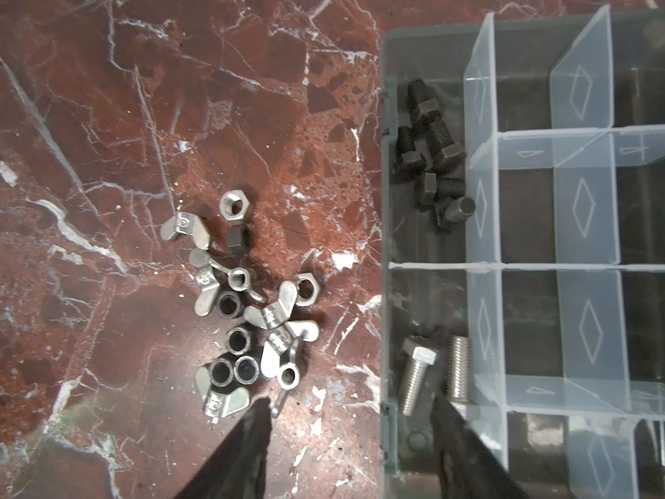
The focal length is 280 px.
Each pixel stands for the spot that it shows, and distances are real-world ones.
Prompt: what is distance between the spot at pixel [38, 423] and the spot at pixel [90, 221]
A rough figure will do. Tell me briefly.
Response: Just about 17 cm.

Prompt: What's the camera depth reading for the screws located at [441, 138]? A rough figure will do. Tell me briefly.
Response: Looks like 20 cm.

Prompt: The spot at pixel [587, 116] — depth? A rough figure will do. Answer in a sentence.
Response: That's 17 cm.

Prompt: Camera distance of the spot at pixel [462, 398]? A rough figure will do. Tell me briefly.
Response: Approximately 19 cm.

